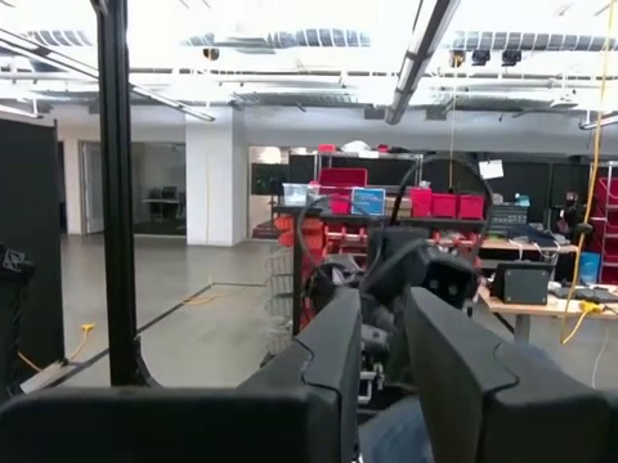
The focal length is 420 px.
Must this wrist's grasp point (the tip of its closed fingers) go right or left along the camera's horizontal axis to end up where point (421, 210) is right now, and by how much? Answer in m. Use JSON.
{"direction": "right", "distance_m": 0.620}

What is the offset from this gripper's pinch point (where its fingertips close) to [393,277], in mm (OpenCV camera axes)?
(65, 26, 297)

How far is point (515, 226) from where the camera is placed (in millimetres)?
4775

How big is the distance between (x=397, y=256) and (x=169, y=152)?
20.175 ft

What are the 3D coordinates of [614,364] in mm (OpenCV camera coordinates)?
(2480, 1081, 3125)

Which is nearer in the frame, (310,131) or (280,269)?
(280,269)

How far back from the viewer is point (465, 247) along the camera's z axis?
7.394 ft

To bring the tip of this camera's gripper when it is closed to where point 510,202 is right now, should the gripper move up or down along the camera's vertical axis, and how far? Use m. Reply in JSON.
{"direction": "up", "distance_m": 0.383}

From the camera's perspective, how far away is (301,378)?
2.38 inches

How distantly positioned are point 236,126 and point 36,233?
3602 mm

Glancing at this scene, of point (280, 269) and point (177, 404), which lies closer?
point (177, 404)

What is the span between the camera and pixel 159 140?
5.981 m

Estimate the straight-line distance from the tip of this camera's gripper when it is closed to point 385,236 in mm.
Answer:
325

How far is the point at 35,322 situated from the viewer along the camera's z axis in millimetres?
2966

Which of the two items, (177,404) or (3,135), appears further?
(3,135)

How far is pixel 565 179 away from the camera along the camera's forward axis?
4834 millimetres

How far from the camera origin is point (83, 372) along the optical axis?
3195 millimetres

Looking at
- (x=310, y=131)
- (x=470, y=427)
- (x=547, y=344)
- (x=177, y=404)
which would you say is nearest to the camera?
(x=177, y=404)

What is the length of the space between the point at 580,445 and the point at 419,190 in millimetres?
2339

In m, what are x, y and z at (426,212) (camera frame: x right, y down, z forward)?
(0.668, -0.105, 2.290)

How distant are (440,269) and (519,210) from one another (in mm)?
5137

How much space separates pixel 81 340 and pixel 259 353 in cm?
155.5

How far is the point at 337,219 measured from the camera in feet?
7.611

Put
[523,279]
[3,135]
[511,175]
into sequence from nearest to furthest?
1. [523,279]
2. [3,135]
3. [511,175]

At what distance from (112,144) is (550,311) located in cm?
224.1

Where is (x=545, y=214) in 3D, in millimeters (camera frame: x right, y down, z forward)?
(2903, -214, 4838)

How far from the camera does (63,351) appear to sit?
3.317 meters
